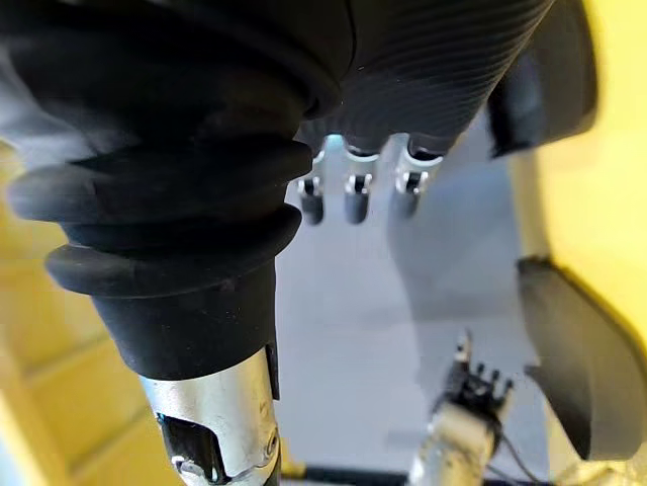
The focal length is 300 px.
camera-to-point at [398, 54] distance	6.5 cm.
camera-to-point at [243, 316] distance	8.0 cm.
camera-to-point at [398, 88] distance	7.7 cm.
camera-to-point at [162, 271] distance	6.1 cm.
